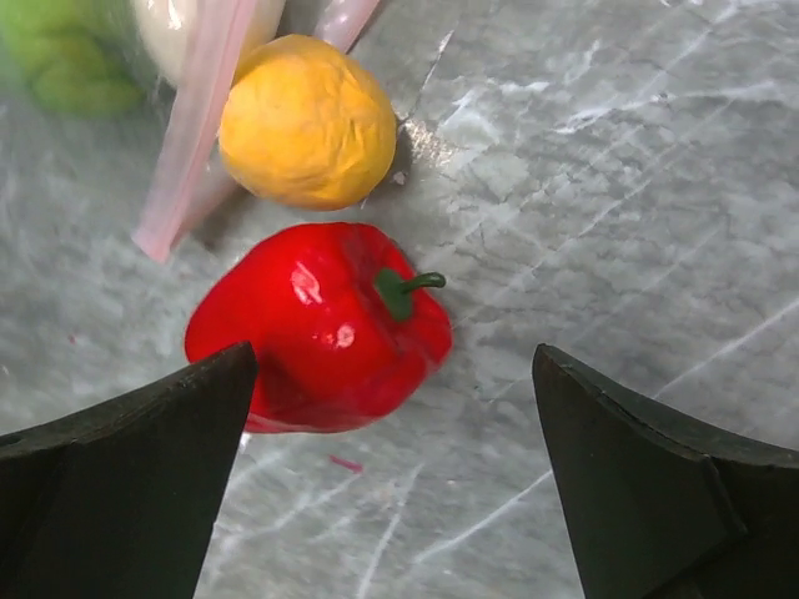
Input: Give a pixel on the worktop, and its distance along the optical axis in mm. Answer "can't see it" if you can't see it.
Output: <599, 187>, 196 millimetres
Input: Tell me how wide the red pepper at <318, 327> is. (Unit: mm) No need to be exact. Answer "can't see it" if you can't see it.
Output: 71 millimetres.
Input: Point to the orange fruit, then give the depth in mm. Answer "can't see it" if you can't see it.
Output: <308, 121>, 152 millimetres
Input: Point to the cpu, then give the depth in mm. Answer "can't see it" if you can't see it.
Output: can't see it
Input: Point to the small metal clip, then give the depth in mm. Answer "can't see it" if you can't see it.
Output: can't see it
